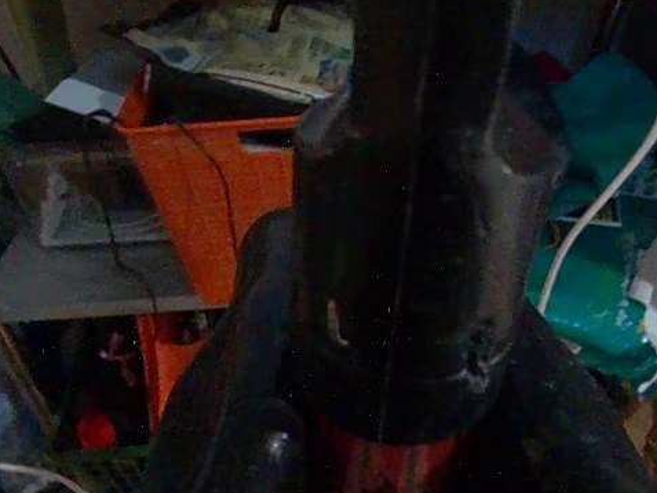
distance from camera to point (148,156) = 17.5 in
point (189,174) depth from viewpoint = 17.9 in
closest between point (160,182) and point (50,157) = point (160,182)
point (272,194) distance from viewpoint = 18.4 in
